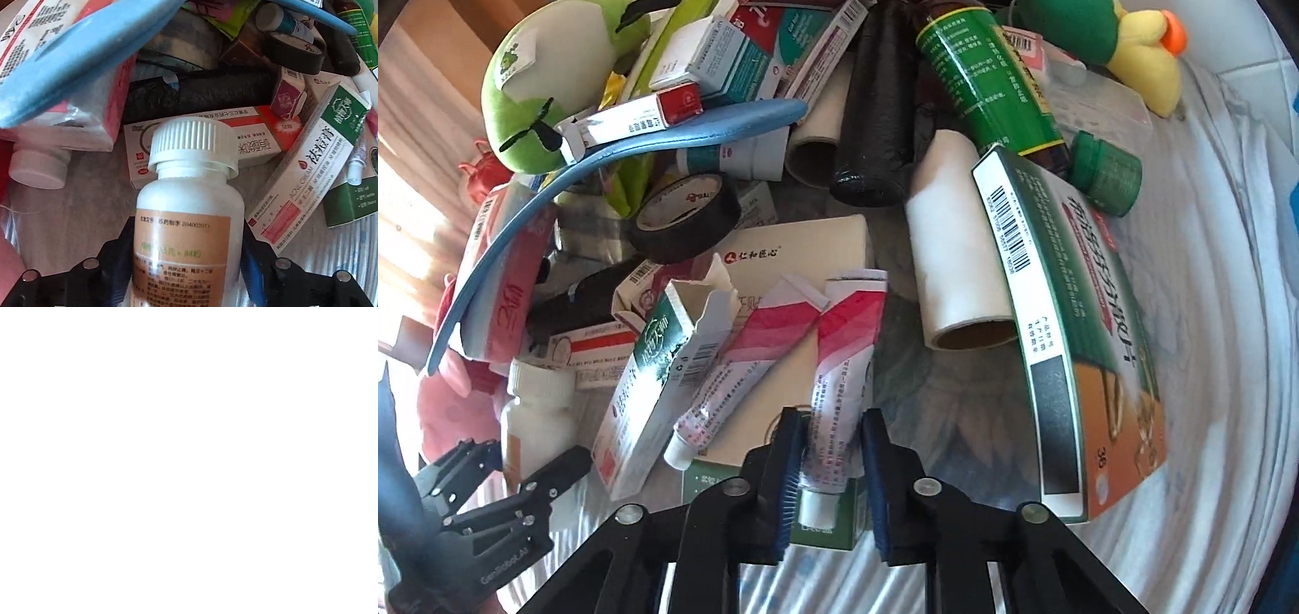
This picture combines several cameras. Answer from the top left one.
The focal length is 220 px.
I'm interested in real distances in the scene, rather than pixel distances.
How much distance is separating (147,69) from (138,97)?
41 millimetres

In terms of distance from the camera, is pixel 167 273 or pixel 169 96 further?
pixel 169 96

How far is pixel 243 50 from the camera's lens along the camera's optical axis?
0.495 feet

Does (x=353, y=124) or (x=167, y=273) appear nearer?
(x=167, y=273)

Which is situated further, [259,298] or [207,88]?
[207,88]

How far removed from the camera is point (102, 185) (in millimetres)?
130

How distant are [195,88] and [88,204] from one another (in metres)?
0.10

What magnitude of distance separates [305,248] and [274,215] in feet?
0.13

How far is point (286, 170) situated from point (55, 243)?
0.496ft

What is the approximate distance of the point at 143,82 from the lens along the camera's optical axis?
138mm

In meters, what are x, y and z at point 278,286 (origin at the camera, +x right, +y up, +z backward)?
(0.034, -0.049, -0.064)

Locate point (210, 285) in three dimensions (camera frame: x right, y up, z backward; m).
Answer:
(0.009, -0.051, -0.072)

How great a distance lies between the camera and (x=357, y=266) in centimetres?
11.5

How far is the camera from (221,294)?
2.89 inches

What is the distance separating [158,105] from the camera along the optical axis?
0.437ft

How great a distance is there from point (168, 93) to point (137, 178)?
2.23 inches

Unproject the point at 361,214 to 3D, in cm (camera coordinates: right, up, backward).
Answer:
(11.8, -3.9, -10.7)

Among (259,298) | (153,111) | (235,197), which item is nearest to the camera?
(259,298)

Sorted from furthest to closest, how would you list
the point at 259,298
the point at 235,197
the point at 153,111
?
the point at 153,111
the point at 235,197
the point at 259,298

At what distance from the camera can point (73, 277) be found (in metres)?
0.06

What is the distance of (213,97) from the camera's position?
14.0cm

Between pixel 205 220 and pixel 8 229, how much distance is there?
5.38 inches

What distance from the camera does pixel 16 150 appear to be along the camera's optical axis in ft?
0.32
